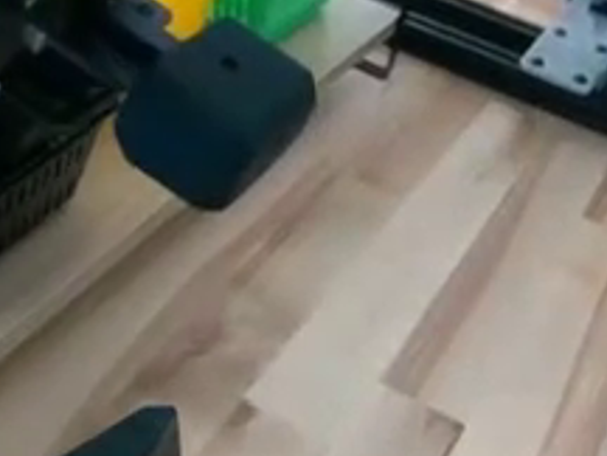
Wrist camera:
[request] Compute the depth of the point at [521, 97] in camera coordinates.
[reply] 62.7 centimeters
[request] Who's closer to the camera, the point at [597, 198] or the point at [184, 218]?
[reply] the point at [184, 218]
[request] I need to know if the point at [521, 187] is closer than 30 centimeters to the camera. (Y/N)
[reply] N
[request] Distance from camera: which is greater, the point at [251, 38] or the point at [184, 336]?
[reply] the point at [184, 336]
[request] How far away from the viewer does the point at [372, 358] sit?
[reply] 42.5 centimeters
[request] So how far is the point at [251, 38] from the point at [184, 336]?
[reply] 17.6 centimeters
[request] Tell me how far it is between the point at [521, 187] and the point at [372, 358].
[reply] 18.1 centimeters
